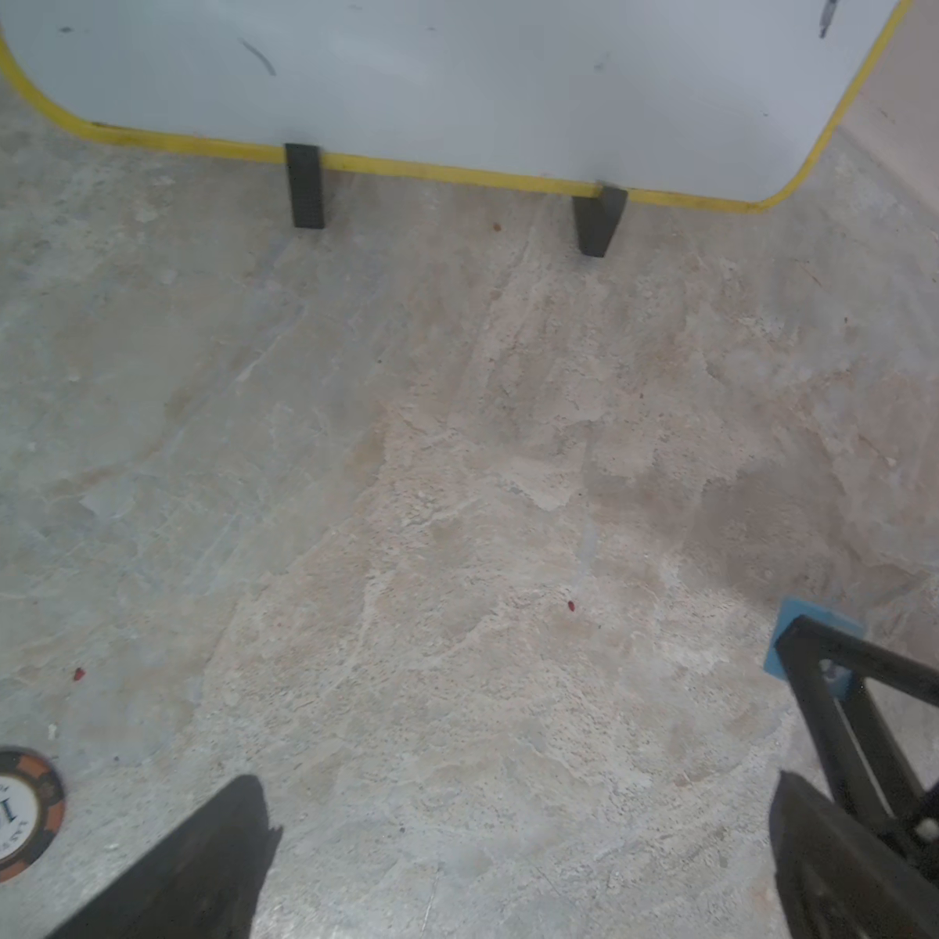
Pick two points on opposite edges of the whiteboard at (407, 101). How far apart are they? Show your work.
Physical size ~ 32.4 cm
Edges: (52, 101), (842, 101)
Apparent size = 842 - 52 = 790 px
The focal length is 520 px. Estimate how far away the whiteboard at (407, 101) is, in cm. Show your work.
Distance = focal length * physical size / apparent size = 520 * 32.4 / 790 = 21.3 cm
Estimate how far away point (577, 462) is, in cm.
25.9
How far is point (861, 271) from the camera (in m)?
0.331
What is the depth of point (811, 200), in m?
0.323
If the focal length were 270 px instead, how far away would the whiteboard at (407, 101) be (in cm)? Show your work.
Distance = focal length * physical size / apparent size = 270 * 32.4 / 790 = 11.1 cm
